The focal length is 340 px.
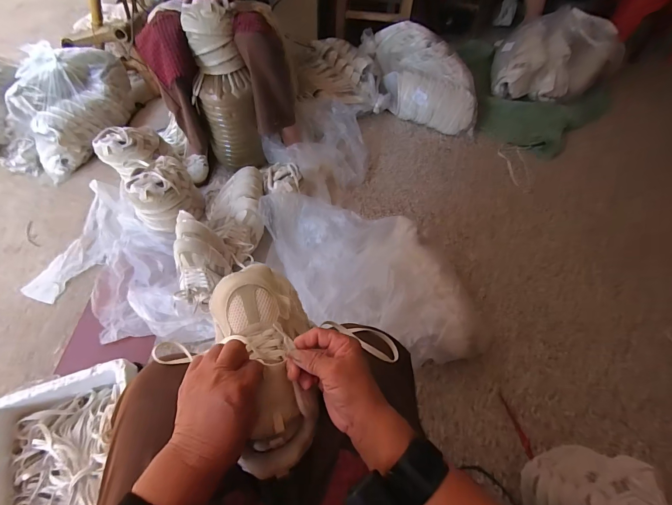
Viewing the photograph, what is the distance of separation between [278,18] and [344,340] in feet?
4.276

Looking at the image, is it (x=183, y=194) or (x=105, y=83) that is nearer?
(x=183, y=194)

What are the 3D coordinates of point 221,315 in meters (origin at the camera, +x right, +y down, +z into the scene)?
(-0.141, 0.078, 0.423)

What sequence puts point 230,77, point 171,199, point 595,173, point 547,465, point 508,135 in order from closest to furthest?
point 547,465
point 171,199
point 230,77
point 595,173
point 508,135

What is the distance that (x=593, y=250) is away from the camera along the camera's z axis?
1065 millimetres

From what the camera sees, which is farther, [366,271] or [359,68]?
[359,68]

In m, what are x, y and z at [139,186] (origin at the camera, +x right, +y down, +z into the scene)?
(-0.471, -0.157, 0.819)

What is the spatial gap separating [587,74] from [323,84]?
1175mm

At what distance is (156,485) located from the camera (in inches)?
10.95

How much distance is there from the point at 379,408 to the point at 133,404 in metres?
0.290

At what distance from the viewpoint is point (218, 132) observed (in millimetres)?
1082

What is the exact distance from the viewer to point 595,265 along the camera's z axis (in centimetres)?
103.3

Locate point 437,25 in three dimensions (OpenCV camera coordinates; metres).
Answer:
(0.543, -1.211, 1.829)

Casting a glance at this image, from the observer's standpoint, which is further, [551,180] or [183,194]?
[551,180]

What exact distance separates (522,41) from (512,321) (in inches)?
51.86

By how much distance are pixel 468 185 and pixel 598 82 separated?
0.919 metres

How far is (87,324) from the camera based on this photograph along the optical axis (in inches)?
34.65

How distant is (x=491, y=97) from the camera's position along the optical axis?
1.438 metres

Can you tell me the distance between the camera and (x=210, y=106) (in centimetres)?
101.2

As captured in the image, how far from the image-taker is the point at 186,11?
847mm

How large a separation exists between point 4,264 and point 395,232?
46.80 inches

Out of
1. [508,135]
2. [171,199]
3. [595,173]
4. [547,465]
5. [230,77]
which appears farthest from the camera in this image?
[508,135]

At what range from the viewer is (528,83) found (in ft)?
4.800
